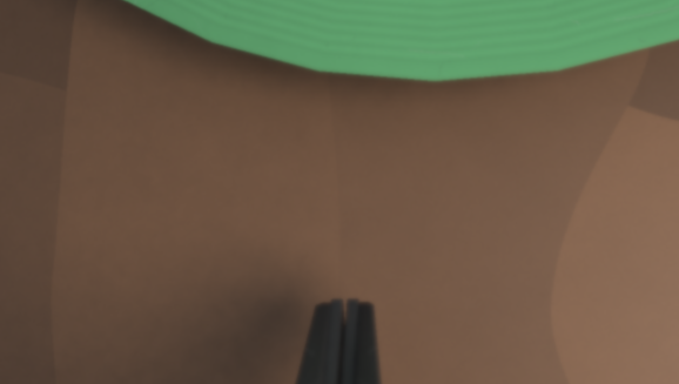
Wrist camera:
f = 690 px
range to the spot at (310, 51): 0.135m
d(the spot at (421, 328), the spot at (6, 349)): 0.093m
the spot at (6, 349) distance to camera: 0.161m
